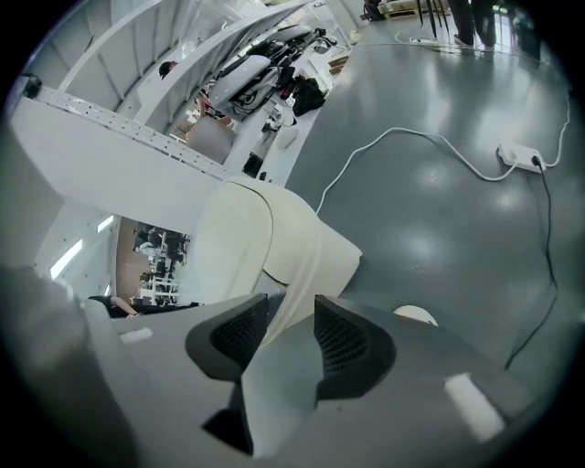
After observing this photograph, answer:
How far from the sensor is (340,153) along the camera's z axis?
0.561 metres

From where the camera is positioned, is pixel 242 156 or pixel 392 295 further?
pixel 242 156

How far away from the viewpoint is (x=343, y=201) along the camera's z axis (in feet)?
1.642

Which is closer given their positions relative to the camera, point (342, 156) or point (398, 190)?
point (398, 190)

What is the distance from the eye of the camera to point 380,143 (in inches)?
17.58

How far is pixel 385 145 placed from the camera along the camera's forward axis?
432 mm

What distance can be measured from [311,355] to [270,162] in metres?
1.335

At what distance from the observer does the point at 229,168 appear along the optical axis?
553 millimetres

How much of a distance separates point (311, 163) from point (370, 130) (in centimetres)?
32.3

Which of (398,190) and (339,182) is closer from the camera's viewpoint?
(398,190)

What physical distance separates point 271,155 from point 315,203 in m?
0.861

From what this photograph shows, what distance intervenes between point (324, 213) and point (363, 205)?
151 mm

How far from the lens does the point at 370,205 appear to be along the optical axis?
43.1 centimetres

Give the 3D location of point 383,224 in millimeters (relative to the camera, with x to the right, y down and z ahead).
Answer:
(284, -21, 392)

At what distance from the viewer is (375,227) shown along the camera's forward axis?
0.407 meters

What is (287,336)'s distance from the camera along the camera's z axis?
1.589 ft

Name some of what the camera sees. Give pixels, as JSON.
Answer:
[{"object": "lid", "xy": [302, 266]}]

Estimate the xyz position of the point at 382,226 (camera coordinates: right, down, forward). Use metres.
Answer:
(0.281, -0.015, 0.392)
